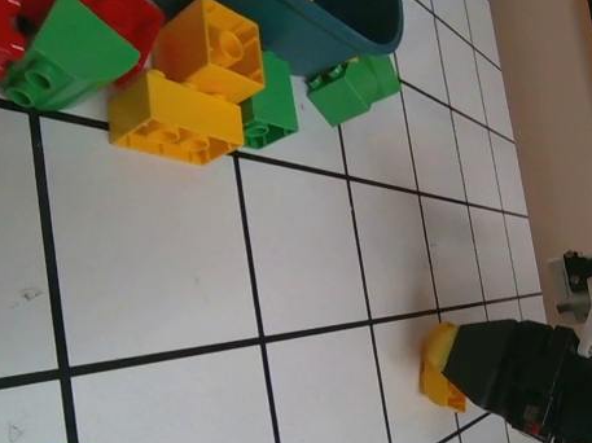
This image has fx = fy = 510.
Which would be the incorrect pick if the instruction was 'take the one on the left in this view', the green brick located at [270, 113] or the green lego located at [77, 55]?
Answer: The green brick
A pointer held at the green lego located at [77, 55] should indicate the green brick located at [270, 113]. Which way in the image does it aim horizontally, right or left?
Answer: Right
